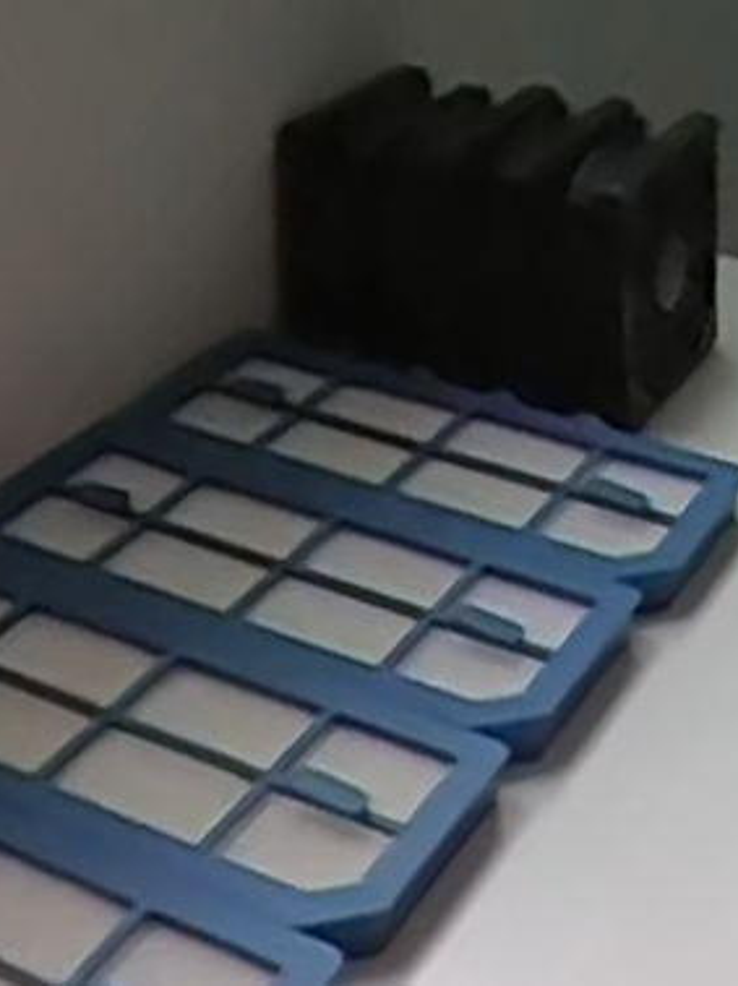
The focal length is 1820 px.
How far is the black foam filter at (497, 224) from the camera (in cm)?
73.3
